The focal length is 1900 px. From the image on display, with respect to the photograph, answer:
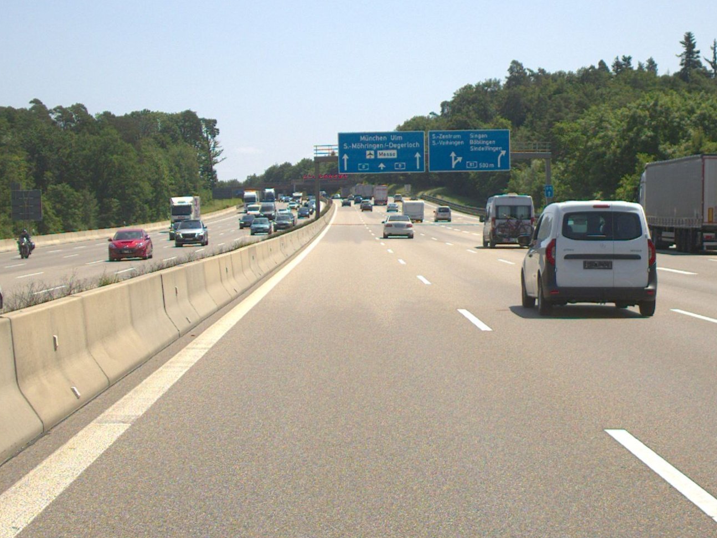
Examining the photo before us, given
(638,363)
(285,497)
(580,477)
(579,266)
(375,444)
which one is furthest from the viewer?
(579,266)

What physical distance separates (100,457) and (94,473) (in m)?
0.72

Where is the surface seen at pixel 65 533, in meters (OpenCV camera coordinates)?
(-1.42, 1.27, 9.18)

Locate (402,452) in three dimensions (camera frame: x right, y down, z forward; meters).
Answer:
(0.29, 1.19, 12.45)

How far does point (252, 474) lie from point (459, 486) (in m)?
1.26

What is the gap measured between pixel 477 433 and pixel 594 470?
6.71ft

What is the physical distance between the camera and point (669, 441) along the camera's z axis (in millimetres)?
13143

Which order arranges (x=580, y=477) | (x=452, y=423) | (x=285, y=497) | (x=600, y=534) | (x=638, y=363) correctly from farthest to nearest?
1. (x=638, y=363)
2. (x=452, y=423)
3. (x=580, y=477)
4. (x=285, y=497)
5. (x=600, y=534)

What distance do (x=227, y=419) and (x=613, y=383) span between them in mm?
4732

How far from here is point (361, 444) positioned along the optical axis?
12857mm

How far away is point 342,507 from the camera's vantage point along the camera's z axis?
1006 cm

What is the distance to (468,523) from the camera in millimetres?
9656

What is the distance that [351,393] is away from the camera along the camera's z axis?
1650 cm

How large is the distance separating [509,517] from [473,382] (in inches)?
313

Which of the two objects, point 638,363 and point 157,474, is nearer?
point 157,474

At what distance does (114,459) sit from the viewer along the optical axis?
12.0m

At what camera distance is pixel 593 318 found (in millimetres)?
28735

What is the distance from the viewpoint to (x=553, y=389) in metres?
17.0

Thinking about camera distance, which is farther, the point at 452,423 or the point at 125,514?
the point at 452,423

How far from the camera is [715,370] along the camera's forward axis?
62.8 feet

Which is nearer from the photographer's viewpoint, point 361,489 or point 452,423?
point 361,489

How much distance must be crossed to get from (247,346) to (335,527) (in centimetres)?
1287

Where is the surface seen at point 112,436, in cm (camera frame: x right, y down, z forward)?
(-171, 115, 1320)
